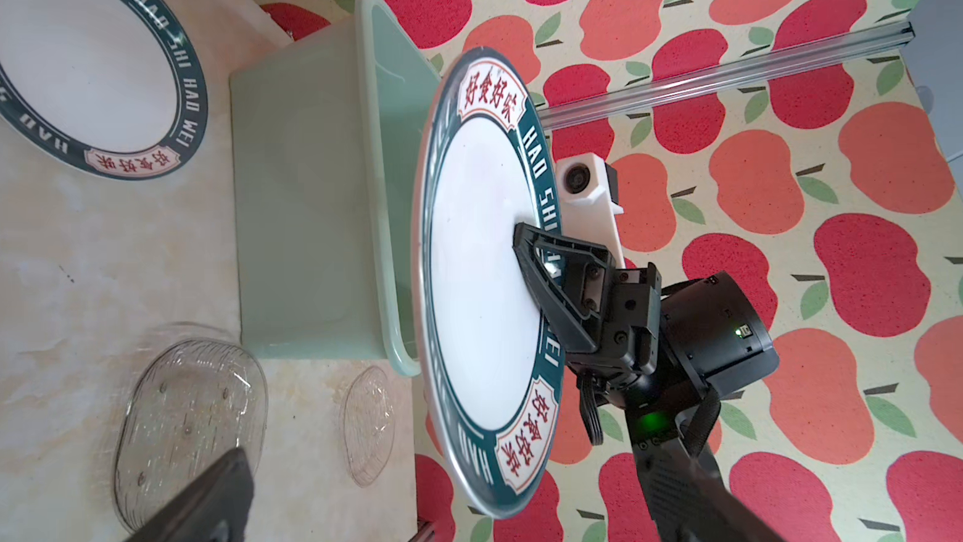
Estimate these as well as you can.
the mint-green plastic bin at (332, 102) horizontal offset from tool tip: left: 11.4 centimeters
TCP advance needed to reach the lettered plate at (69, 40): 29.1 centimeters
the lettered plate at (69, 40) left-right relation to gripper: left
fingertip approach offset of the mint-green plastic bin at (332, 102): 35.9 centimeters
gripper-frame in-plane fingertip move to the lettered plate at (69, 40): left: 29.4 centimeters; up: 6.6 centimeters
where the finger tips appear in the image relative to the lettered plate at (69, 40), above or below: below
